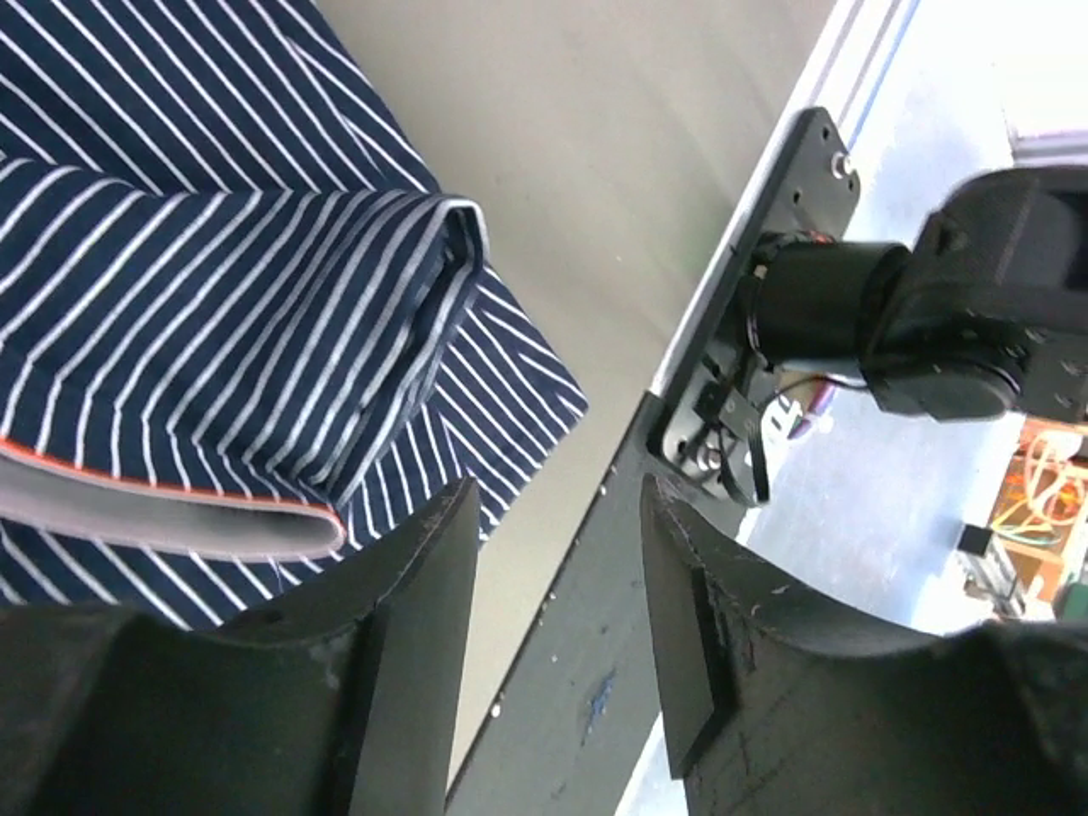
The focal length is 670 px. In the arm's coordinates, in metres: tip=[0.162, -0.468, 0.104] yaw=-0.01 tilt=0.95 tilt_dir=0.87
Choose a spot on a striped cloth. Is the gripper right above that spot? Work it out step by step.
Striped cloth: at (255, 310)
Spot straight below the gripper: (391, 435)
Gap right in the picture ≈ -0.040 m
Gap up in the picture ≈ 0.041 m
Picture right, in the arm's axes = (cos(yaw), sin(yaw)) = (cos(-0.01), sin(-0.01)) = (1.000, -0.010)
Picture up, in the arm's axes = (-sin(yaw), cos(yaw)) = (0.010, 1.000)
Move = gap right × picture right + gap up × picture up = -0.040 × (1.000, -0.010) + 0.041 × (0.010, 1.000) = (-0.040, 0.041) m
Goal = tip + move = (0.162, -0.468) + (-0.040, 0.041) = (0.122, -0.427) m
Distance to move = √((-0.040)² + 0.041²) = 0.057 m
Lined up (within 0.02 m)? 0.057 ≥ 0.02, so no
